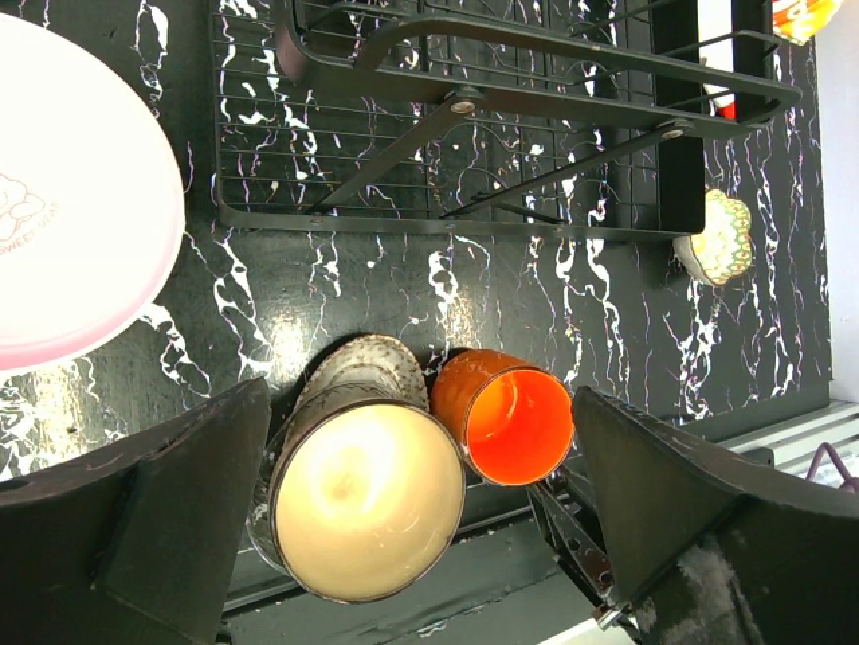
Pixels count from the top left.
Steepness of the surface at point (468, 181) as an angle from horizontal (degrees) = 1
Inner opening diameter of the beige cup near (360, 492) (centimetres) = 12.0
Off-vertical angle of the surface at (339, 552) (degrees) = 27
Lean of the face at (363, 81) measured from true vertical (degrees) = 4
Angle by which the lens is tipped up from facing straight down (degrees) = 25
